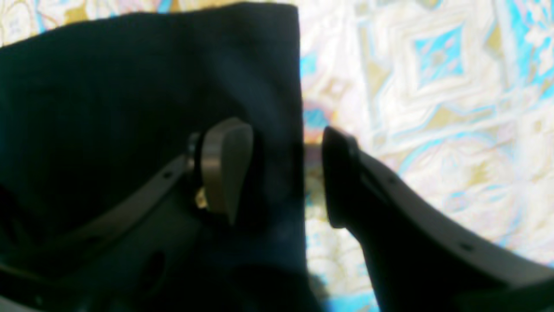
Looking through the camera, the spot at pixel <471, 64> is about 133 mm away.
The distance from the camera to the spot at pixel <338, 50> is 129 mm.
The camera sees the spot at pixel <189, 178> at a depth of 84 mm.
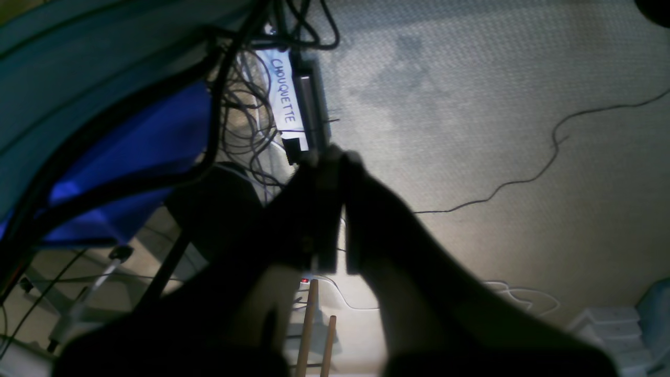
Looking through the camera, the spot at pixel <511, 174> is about 731 mm away.
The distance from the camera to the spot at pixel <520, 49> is 553 mm.
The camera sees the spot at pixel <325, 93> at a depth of 608 mm.
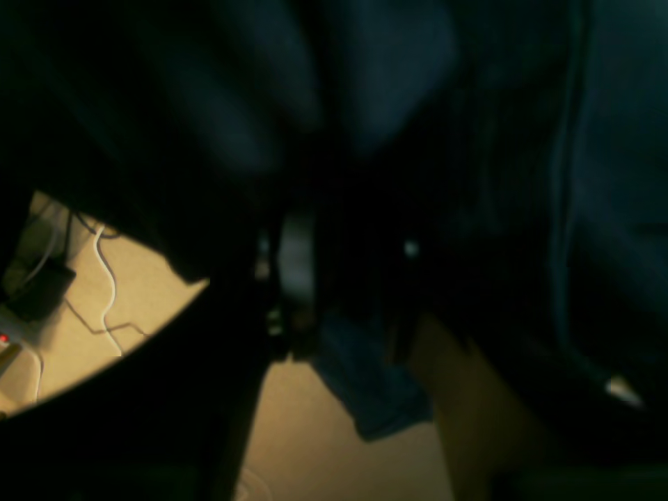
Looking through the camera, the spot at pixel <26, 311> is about 995 mm away.
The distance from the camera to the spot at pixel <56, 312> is 1008 mm.
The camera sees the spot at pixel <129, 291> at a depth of 975 mm.
